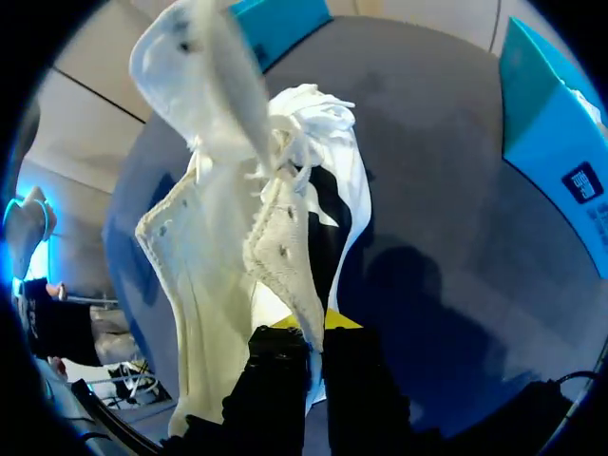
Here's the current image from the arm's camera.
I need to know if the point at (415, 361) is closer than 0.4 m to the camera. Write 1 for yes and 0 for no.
1

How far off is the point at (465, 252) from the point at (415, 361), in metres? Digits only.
0.116

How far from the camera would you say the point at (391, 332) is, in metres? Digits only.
0.161

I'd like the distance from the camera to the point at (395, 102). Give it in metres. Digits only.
0.196

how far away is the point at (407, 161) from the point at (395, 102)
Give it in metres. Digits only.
0.091

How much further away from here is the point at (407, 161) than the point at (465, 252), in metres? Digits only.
0.030

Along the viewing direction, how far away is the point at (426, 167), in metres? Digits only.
0.176

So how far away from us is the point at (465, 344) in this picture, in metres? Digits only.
0.134

